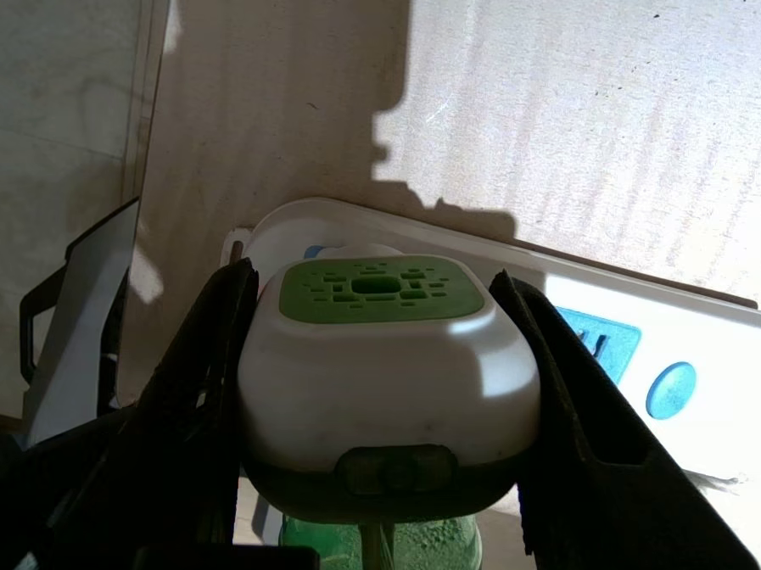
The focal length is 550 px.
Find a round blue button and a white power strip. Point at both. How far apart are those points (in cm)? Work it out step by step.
Round blue button: pixel (674, 384), depth ≈ 18.0 cm
White power strip: pixel (712, 366), depth ≈ 17.7 cm
Difference in the image plane ≈ 1.2 cm
Depth difference = 18.0 - 17.7 = 0.3 cm
Straight-line distance = √(difference in the image plane² + depth difference²) = √(1.2² + 0.3²) = 1.2 cm
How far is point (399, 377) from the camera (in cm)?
7.9
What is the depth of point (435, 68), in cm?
16.3
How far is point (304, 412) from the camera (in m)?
0.079
